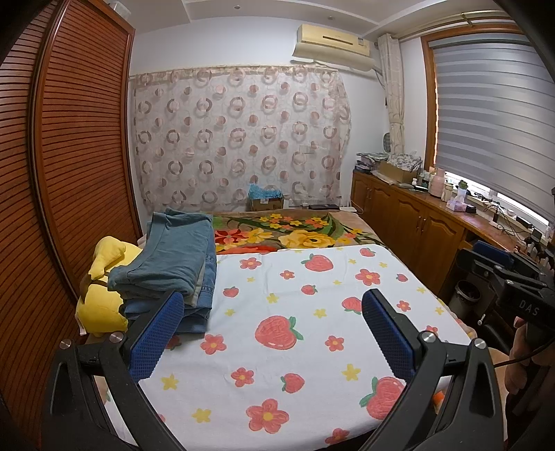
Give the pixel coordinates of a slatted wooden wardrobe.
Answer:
[69,173]

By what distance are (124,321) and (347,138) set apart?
2.470 m

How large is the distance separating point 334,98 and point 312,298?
2.269 metres

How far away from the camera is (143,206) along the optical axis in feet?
7.068

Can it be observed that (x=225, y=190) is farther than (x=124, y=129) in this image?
Yes

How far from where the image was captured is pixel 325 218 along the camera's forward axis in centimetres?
160.6

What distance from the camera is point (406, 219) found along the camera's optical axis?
158.0 centimetres

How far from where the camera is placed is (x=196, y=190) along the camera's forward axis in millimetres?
2168

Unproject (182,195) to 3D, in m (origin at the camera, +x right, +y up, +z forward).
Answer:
(-0.945, 0.412, 2.166)

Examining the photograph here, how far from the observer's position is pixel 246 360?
0.287 meters

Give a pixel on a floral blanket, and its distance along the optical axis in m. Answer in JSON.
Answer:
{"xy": [295, 235], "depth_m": 1.295}

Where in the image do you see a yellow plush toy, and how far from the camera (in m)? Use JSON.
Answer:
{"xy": [101, 291], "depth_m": 0.456}

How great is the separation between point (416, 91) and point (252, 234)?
2.185 metres

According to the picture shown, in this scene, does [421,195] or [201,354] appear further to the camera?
[421,195]

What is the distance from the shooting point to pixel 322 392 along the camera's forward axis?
23.5 cm

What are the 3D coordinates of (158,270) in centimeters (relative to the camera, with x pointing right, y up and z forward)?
(-17.9, -5.9, 30.8)

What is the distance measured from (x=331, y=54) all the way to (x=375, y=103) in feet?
2.588

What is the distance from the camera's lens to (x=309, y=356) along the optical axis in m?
0.297

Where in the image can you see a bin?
(466,295)

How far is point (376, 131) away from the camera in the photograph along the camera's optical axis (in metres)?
2.120

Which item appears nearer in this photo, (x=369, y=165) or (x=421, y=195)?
(x=421, y=195)
